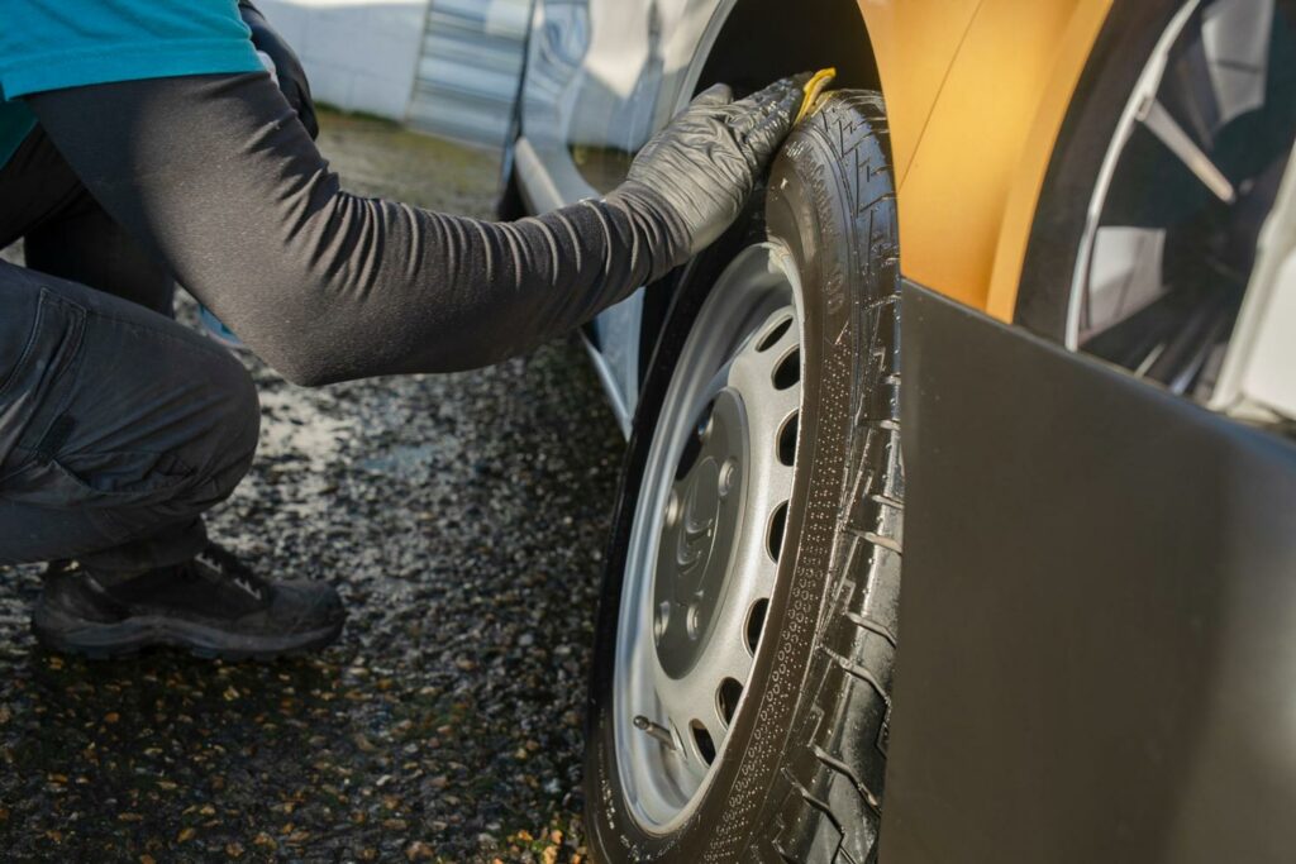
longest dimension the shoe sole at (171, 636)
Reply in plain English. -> Somewhere around 0.27 metres.
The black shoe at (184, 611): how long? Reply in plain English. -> Estimated 0.28 metres.
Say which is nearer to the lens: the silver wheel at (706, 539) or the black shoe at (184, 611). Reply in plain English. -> The silver wheel, it seems.
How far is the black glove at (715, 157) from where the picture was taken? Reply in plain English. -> Its depth is about 1.44 metres.
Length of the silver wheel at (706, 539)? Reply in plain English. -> around 0.46 metres
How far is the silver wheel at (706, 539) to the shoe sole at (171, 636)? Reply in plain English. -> Straight line: 0.56 metres.
